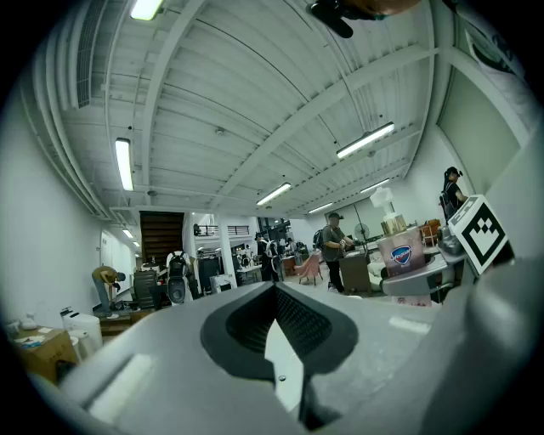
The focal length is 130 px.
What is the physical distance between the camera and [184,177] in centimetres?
213.9

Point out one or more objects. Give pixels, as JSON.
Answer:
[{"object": "bottle", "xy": [399, 247]}]

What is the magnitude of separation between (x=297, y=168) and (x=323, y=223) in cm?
243.1

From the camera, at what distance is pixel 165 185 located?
216.0 cm

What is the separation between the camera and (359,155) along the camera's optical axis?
7.781ft

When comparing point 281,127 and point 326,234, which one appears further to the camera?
point 326,234

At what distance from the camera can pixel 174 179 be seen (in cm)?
210.7

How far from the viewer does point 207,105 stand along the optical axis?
1.085 m

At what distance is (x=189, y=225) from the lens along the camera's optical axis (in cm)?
314.9

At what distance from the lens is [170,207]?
105.42 inches

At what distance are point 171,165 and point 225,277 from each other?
100.44 inches

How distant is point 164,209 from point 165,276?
62.88 inches

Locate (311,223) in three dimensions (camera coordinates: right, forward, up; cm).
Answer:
(141.6, 458.8, -21.9)

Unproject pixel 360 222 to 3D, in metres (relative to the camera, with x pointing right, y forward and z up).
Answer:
(3.287, 4.255, -0.159)

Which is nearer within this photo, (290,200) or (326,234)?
(326,234)

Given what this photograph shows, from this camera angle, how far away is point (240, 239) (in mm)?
4833

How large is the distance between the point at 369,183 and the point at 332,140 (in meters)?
2.780
